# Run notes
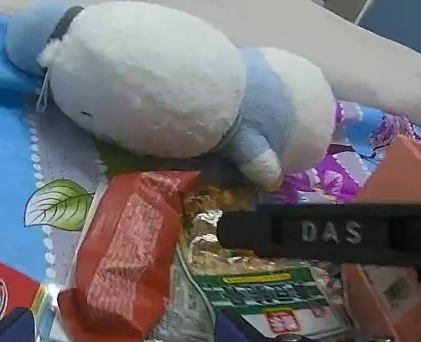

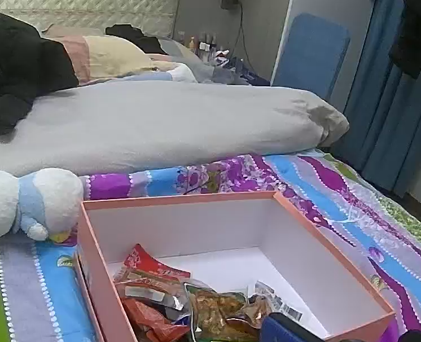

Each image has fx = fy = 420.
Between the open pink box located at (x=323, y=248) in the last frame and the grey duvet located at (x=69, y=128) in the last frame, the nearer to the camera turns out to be the open pink box.
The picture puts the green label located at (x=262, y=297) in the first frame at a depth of 24.1 centimetres.
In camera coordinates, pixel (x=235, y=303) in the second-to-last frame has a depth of 22.6 centimetres.
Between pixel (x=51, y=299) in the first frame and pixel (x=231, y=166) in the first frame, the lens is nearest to pixel (x=51, y=299) in the first frame.
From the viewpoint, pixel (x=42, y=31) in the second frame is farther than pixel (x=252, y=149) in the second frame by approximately 77.2 centimetres.
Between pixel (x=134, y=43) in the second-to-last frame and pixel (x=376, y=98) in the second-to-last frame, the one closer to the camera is pixel (x=134, y=43) in the second-to-last frame.
